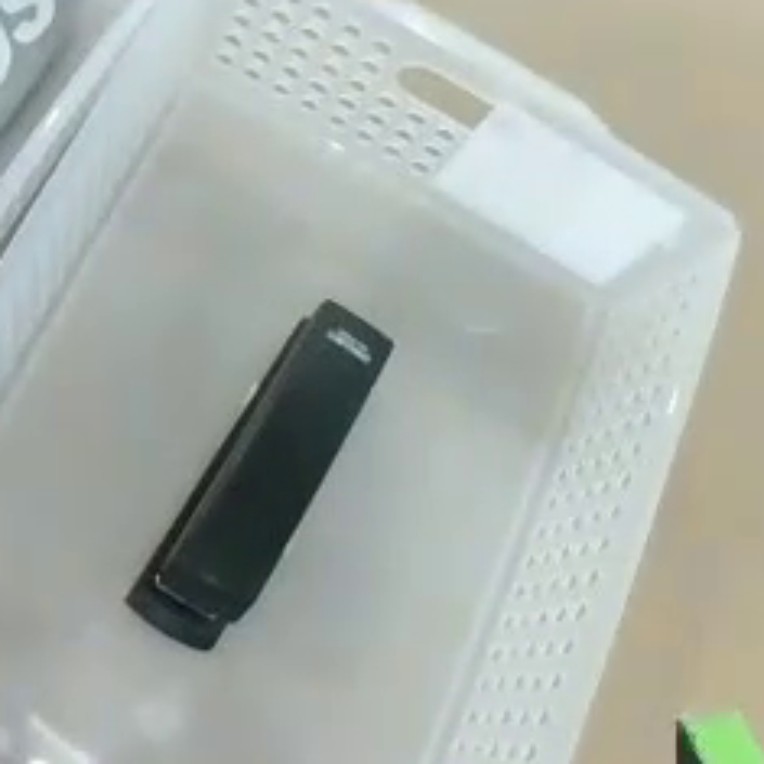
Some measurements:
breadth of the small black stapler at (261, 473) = 3.3 cm
